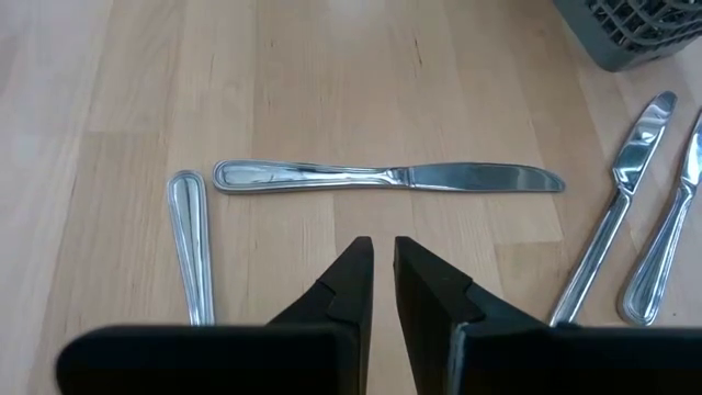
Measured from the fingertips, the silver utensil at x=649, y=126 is 26.2 centimeters away.
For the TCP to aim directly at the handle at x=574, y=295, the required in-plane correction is 11.9 centimeters to the right and 6.8 centimeters down.
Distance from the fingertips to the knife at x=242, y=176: 12.0 centimeters.
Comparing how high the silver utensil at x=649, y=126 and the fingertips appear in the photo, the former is higher.
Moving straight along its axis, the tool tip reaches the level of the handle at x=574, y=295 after 7.3 centimeters.
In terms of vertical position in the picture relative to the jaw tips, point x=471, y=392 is further down.
